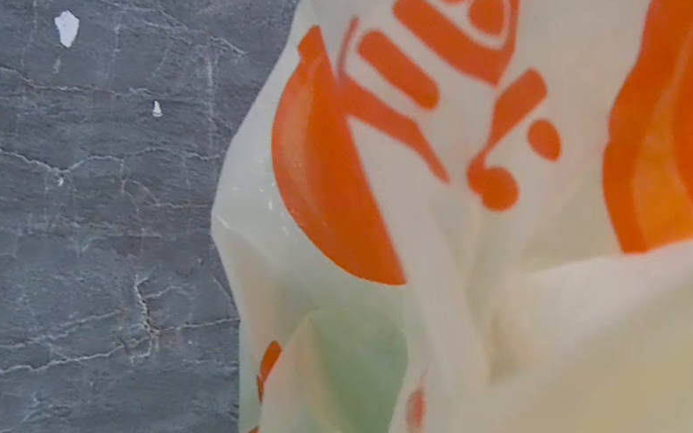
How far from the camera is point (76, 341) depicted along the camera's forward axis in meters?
0.184

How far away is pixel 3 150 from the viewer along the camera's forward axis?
195 mm

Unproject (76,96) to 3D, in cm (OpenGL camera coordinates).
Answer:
(-7.6, 3.3, -19.9)

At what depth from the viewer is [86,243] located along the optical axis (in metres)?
0.190

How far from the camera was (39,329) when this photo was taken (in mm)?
184

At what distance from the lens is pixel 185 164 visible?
19.6cm

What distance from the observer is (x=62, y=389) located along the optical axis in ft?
0.594

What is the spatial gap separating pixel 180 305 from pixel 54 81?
0.236 feet

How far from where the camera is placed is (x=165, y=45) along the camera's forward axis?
203 millimetres

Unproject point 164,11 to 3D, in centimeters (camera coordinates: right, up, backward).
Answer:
(-5.4, 5.9, -20.6)

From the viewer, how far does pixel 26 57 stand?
0.659 ft

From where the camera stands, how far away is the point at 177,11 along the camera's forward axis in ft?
0.676

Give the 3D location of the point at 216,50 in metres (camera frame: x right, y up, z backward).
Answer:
(-0.038, 0.048, -0.204)
